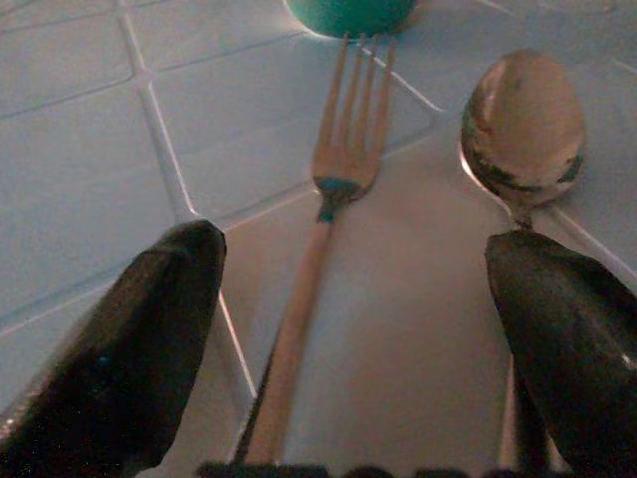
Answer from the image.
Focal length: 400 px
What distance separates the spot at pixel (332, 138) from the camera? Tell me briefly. Its depth is about 0.152m.
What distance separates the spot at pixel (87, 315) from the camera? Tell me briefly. Its depth is about 0.098m.
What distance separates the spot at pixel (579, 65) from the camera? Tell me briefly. Its depth is about 0.194m.
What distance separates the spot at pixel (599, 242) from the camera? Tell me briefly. Its depth is about 0.115m.
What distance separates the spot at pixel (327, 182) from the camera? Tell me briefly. Its depth is about 0.135m.
